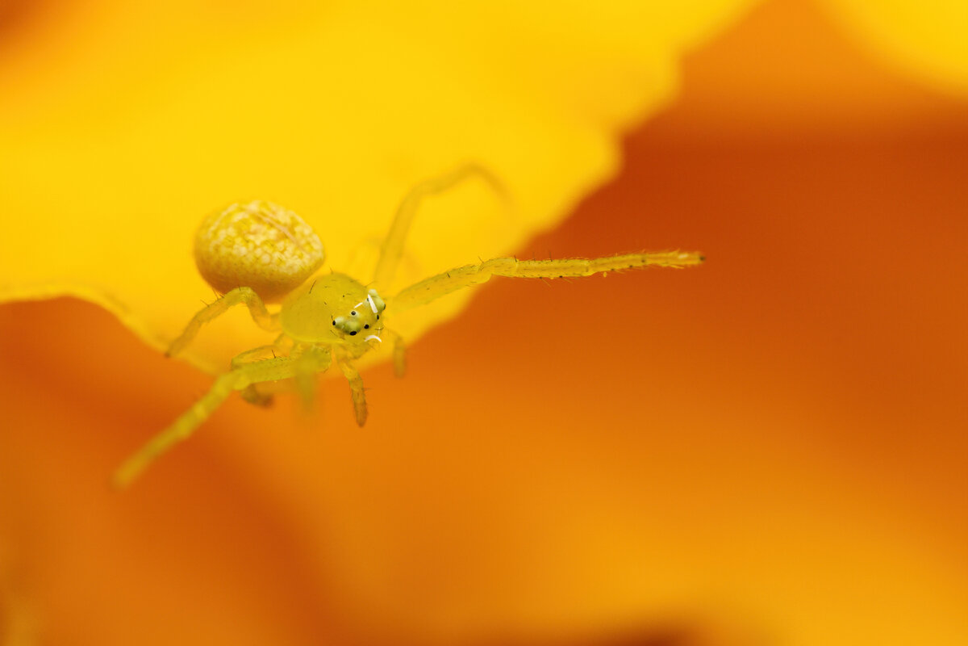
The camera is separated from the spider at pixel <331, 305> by 44 mm.
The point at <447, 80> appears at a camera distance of 41 mm.
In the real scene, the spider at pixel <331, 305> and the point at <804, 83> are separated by 14 mm, point to point.
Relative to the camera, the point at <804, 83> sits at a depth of 40 mm.
